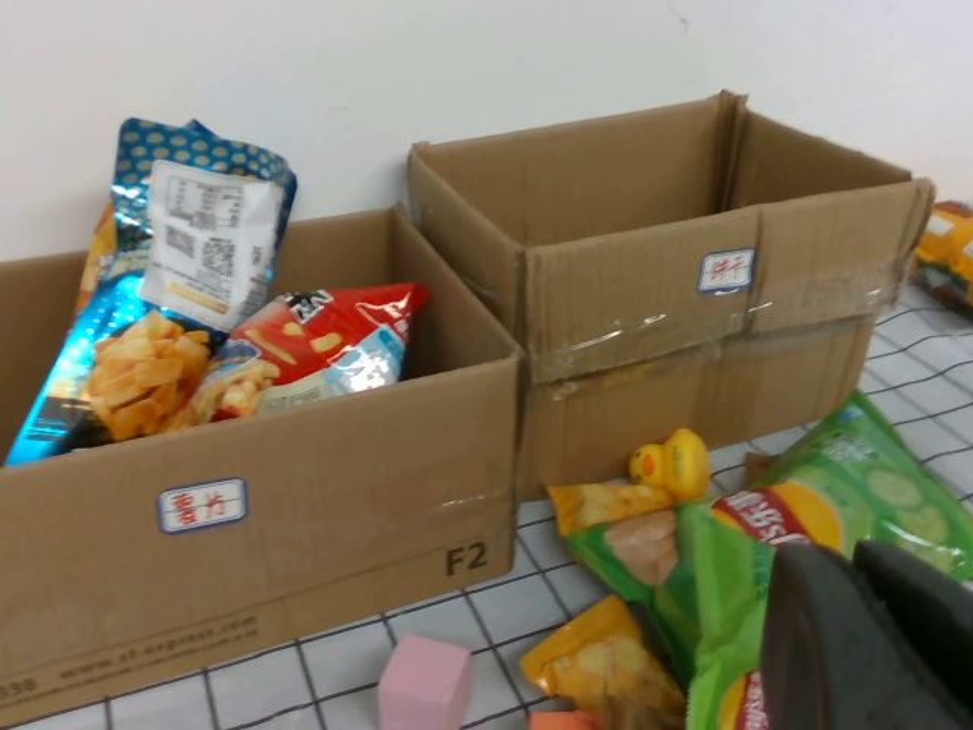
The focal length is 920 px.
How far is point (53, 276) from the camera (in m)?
0.548
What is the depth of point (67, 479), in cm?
38.9
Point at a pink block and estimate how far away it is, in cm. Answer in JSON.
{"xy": [427, 677], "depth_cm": 44.0}
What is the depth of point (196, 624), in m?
0.462
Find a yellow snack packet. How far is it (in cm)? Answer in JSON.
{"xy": [583, 505], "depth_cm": 55.5}
